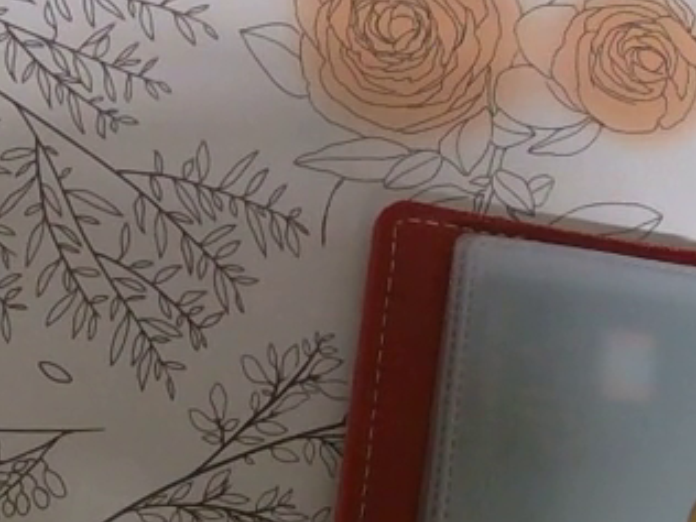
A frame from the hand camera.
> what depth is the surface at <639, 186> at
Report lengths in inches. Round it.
6 in.
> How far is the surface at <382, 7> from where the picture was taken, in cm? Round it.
15 cm.
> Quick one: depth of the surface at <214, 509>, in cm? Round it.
14 cm.
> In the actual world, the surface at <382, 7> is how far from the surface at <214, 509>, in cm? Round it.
9 cm.
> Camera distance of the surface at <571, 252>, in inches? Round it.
6 in.
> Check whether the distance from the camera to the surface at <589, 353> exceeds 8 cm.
Yes.
